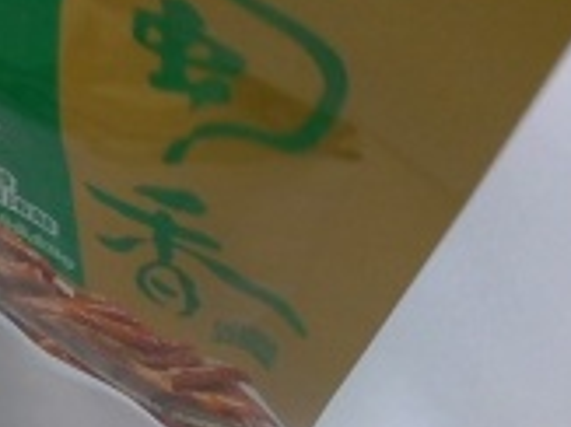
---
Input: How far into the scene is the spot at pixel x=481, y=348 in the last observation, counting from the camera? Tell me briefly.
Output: Approximately 25.9 centimetres.
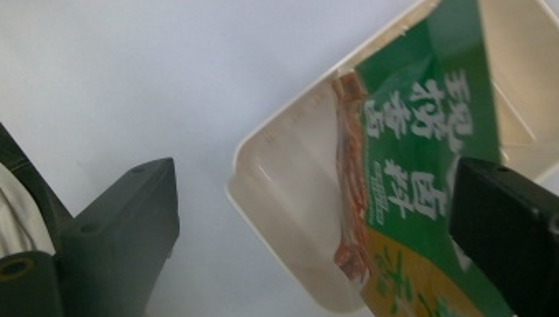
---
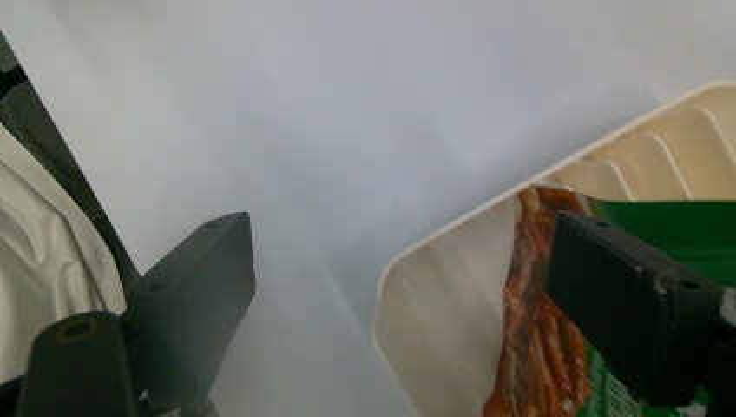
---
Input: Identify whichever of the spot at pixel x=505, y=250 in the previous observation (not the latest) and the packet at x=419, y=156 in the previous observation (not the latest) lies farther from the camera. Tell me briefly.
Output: The packet at x=419, y=156 in the previous observation (not the latest) is the farther one.
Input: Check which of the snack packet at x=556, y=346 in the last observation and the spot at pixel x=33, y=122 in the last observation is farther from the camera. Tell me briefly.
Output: The spot at pixel x=33, y=122 in the last observation is further away.
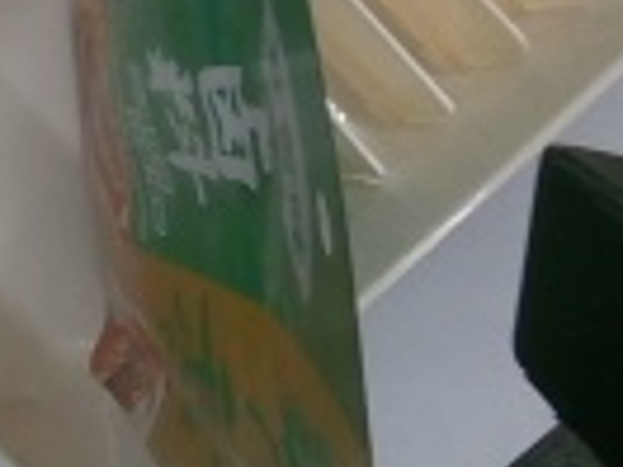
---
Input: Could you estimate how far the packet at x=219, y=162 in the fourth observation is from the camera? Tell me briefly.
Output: About 17.2 centimetres.
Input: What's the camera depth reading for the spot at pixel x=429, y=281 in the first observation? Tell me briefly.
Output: I'd estimate 27.1 centimetres.
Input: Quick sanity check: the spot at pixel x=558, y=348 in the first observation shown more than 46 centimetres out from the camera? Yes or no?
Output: No.
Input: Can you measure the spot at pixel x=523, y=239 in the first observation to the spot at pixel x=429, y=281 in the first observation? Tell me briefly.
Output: Approximately 3.9 centimetres.
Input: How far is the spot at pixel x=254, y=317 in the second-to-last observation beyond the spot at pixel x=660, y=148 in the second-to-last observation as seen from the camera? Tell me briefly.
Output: About 8.2 centimetres.
